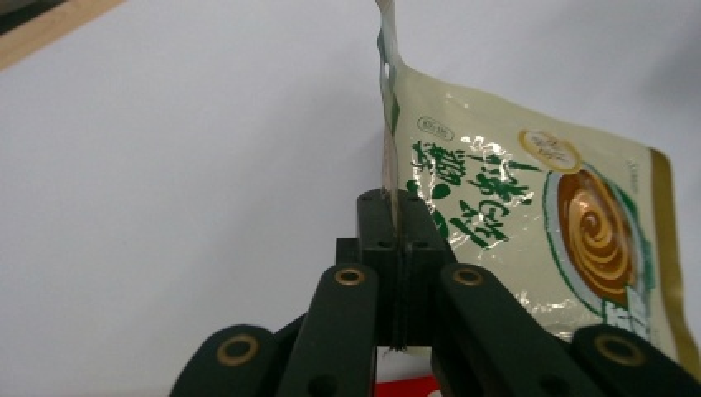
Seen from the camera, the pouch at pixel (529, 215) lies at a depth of 134 millimetres.
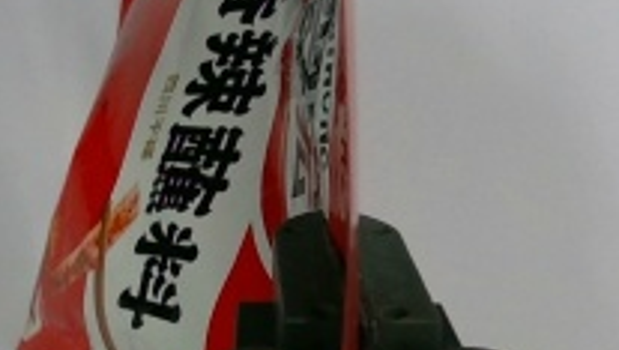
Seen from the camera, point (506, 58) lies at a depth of 306 millimetres.
